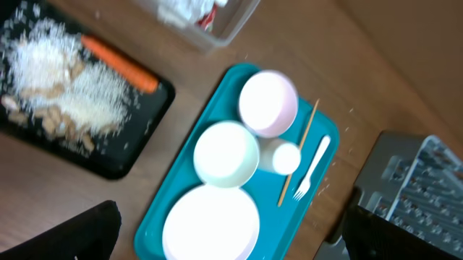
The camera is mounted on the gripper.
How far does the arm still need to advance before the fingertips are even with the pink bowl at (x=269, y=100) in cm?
Roughly 38.3 centimeters ahead of the tips.

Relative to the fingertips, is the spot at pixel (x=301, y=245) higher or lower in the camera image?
In the camera image, the spot at pixel (x=301, y=245) appears lower than the fingertips.

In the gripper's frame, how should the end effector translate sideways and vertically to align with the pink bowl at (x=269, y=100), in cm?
You'd move 7.5 centimeters right and 8.2 centimeters down.

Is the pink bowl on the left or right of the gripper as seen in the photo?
That's right.

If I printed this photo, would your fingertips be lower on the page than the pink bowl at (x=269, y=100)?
Yes.

